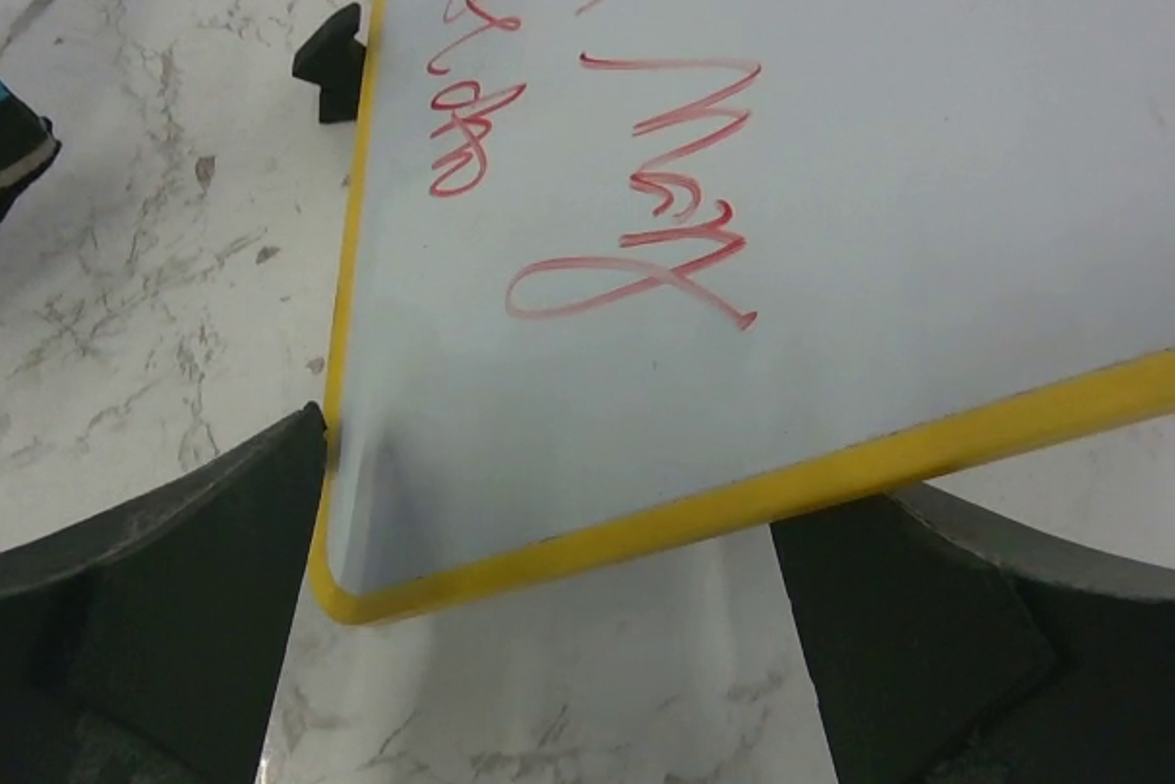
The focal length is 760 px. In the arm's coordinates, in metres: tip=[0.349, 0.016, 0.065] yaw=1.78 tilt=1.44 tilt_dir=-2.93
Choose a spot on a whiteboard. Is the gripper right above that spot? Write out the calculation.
Whiteboard: at (759, 169)
Going straight down, the gripper lands at: (542, 432)
Offset right in the picture ≈ 0.041 m
Offset up in the picture ≈ 0.032 m
Picture right, in the arm's axes = (cos(yaw), sin(yaw)) = (cos(1.78), sin(1.78)) = (-0.208, 0.978)
Picture up, in the arm's axes = (-sin(yaw), cos(yaw)) = (-0.978, -0.208)
Move = offset right × picture right + offset up × picture up = 0.041 × (-0.208, 0.978) + 0.032 × (-0.978, -0.208) = (-0.040, 0.033) m
New position = tip + move = (0.349, 0.016) + (-0.040, 0.033) = (0.309, 0.049) m
Distance to move = √((-0.040)² + 0.033²) = 0.052 m
Lined up (within 0.02 m)? 0.052 ≥ 0.02, so no
